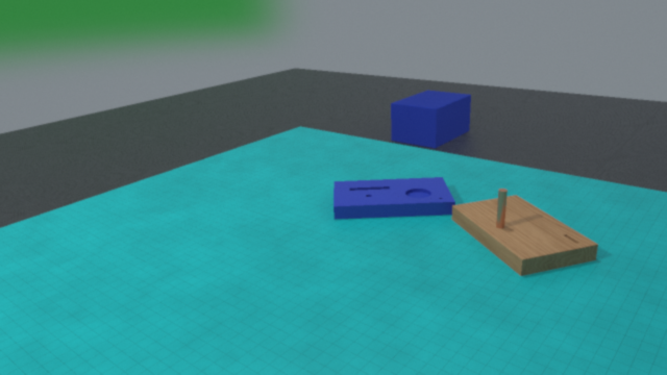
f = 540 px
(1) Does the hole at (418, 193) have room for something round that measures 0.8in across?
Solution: Yes
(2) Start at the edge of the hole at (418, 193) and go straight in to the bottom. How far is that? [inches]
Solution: 0.2
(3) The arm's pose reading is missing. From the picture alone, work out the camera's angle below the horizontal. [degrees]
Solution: 21
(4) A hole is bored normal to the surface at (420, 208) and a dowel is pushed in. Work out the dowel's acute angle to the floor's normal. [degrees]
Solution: 89
